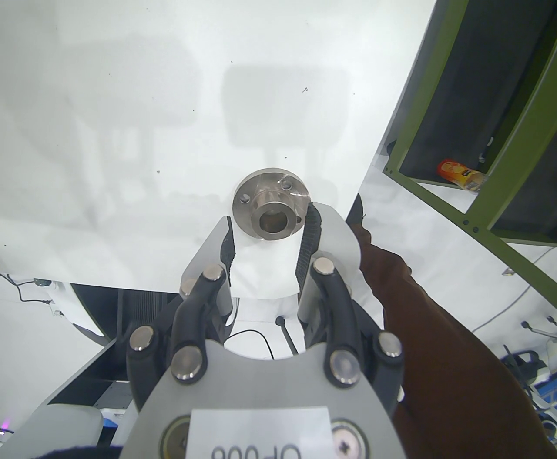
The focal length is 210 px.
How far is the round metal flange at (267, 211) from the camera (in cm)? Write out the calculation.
True span ≈ 4.8 cm
Endpoints: (260, 238), (280, 169)
Span in pixels = √((280 − 260)² + (238 − 169)²) = 72 px
Distance from the camera = focal length × true span ÷ span in pixels = 210 × 4.8 ÷ 72 = 14.0 cm
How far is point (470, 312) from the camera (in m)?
1.410
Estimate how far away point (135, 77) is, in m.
0.109
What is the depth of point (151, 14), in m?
0.094
